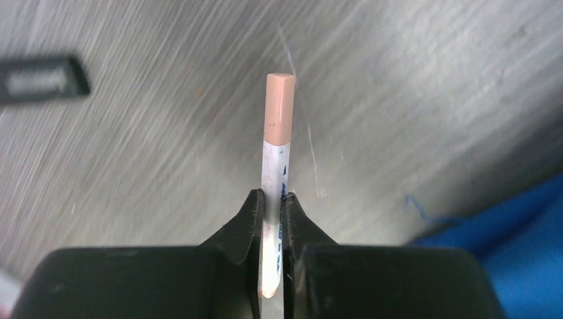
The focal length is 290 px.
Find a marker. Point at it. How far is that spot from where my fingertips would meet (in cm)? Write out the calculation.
Where the fingertips would meet: pixel (272, 198), depth ≈ 14.9 cm
Marker: pixel (280, 82), depth ≈ 11.5 cm
Ahead = object depth - fingertip depth = 11.5 - 14.9 = -3.4 cm
Right of the fingertips ≈ 0.4 cm
Down from the fingertips ≈ -5.0 cm
Total distance = √(ahead² + right² + down²) = √((-3.4)² + 0.4² + (-5.0)²) = 6.1 cm
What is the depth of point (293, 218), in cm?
10.3
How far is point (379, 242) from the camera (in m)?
0.183
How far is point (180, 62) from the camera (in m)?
0.154
